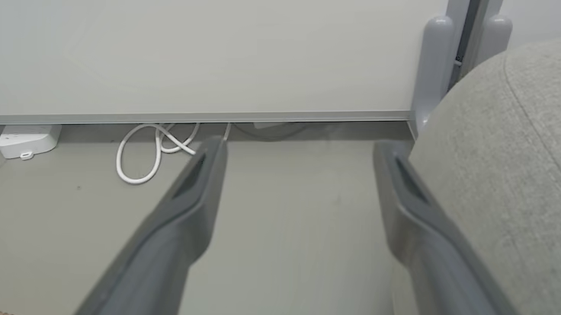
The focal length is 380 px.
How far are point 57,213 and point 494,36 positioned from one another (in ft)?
2.333

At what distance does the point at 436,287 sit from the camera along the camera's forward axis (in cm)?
6.6

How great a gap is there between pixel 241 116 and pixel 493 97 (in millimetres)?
468

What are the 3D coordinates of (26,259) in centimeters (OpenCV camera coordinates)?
(-35.7, 14.3, 54.8)

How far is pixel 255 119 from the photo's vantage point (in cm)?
64.0

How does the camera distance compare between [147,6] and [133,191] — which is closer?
[147,6]

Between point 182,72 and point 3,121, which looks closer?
point 182,72

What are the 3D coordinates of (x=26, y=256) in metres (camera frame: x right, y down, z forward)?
(-0.360, 0.139, 0.552)

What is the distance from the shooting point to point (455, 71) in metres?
0.557

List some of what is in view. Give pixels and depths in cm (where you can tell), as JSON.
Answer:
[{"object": "pale grey floor", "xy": [290, 256], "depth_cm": 51.6}, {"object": "small white box", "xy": [27, 141], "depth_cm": 70.2}, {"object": "looped white cable", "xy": [154, 153]}]

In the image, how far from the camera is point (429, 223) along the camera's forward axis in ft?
0.246

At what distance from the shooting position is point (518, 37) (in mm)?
504

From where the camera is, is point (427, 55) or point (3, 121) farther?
point (3, 121)

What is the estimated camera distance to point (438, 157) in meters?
0.240

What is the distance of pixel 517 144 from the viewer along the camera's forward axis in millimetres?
178

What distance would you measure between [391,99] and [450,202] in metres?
0.412

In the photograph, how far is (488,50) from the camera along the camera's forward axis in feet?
1.688

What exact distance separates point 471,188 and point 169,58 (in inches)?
19.49
